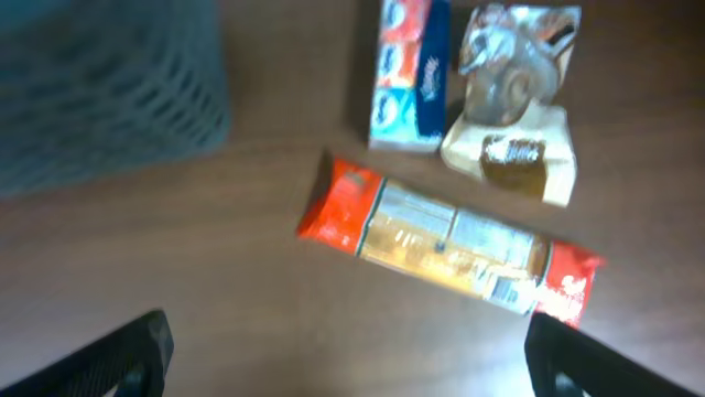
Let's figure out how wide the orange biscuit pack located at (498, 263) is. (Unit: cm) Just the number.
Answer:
8.1
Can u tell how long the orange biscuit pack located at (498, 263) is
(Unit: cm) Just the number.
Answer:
28.1
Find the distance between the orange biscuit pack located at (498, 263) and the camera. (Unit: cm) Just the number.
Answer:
35.2
